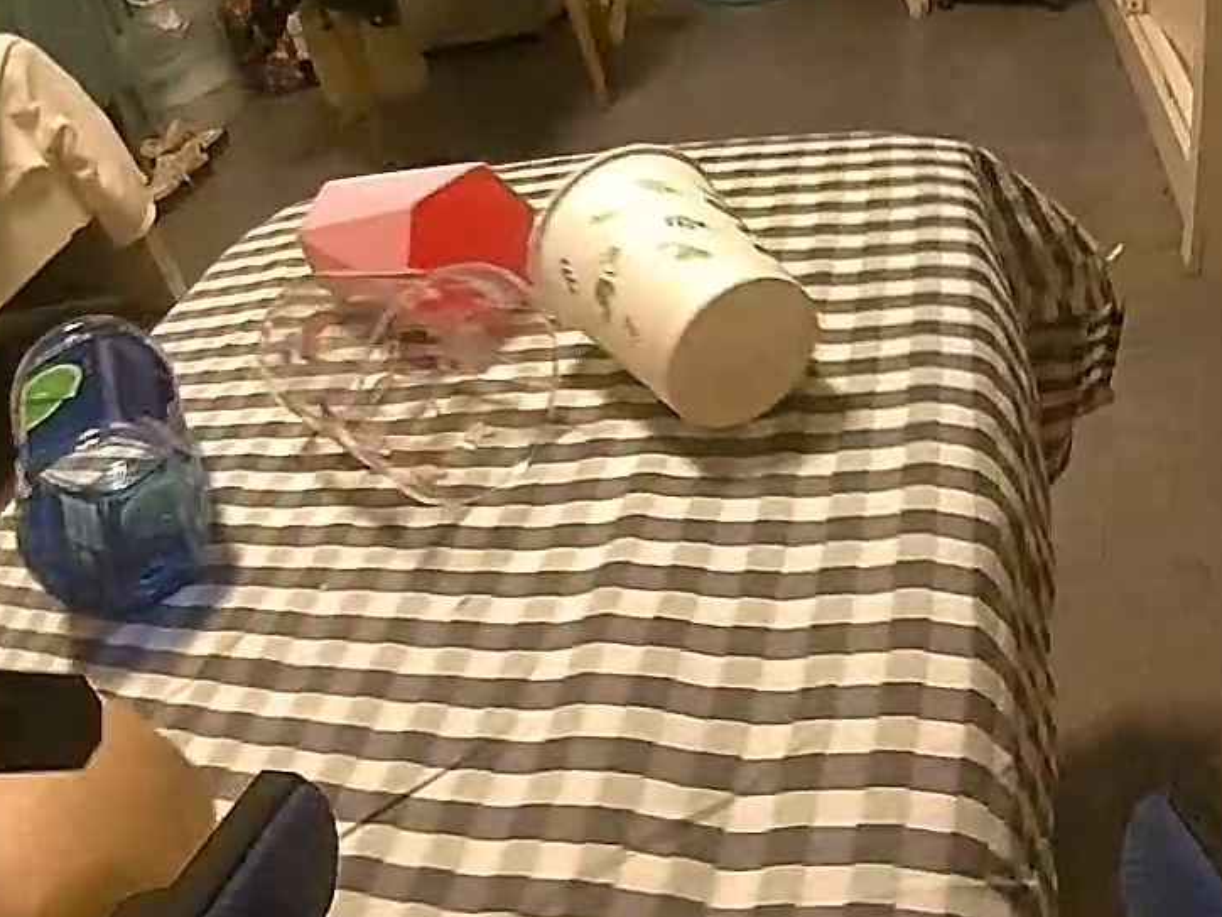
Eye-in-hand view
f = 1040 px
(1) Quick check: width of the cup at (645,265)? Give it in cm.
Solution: 5.5 centimeters
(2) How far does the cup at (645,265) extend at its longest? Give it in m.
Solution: 0.100 meters
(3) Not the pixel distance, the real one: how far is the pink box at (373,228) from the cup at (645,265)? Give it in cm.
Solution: 13.7 centimeters
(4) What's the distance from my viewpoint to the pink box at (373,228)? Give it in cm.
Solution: 37.5 centimeters
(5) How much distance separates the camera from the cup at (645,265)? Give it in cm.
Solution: 30.4 centimeters
